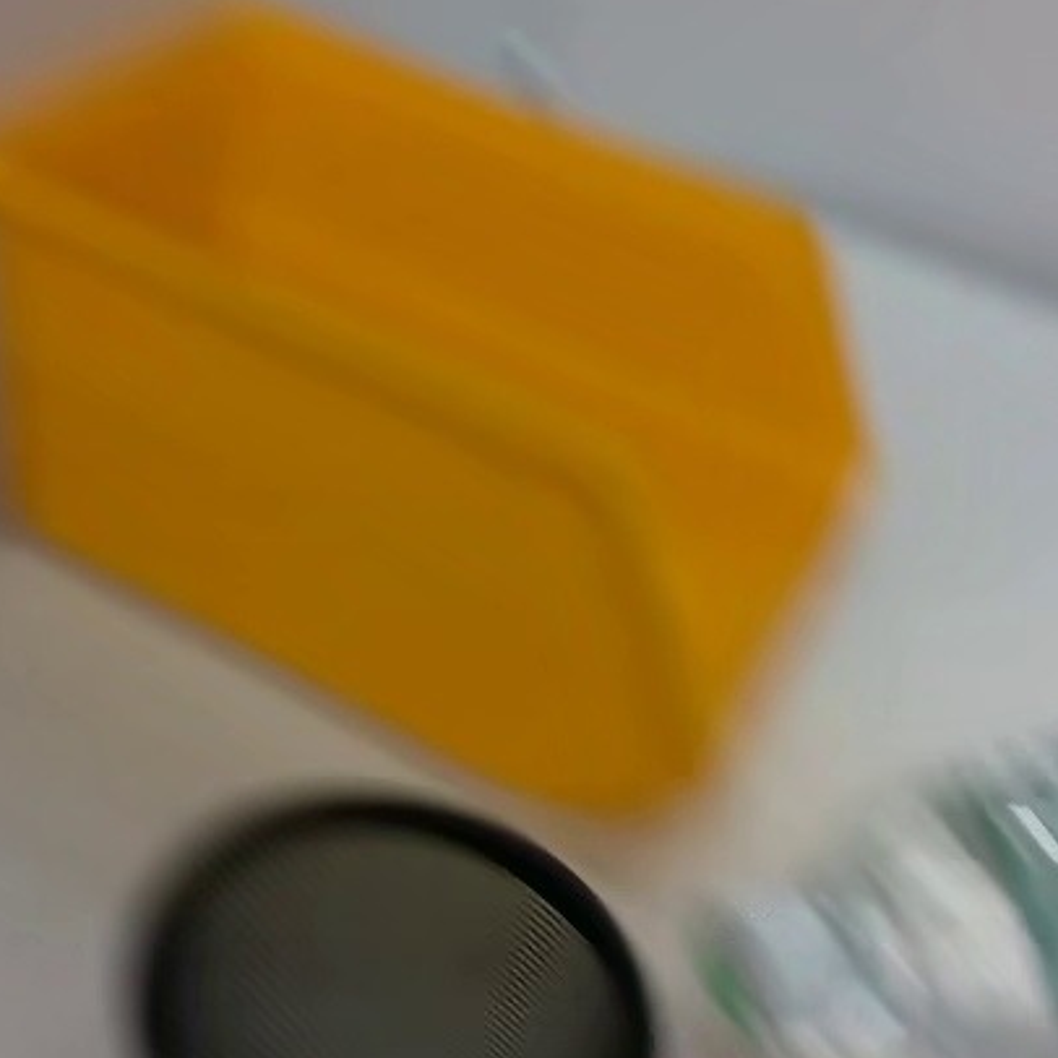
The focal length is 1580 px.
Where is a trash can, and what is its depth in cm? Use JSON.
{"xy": [413, 530], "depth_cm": 38.9}
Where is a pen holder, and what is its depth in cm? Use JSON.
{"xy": [402, 1001], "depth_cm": 29.0}
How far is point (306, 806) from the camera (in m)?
0.272
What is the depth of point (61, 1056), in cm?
34.6
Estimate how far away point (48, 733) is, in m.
0.415
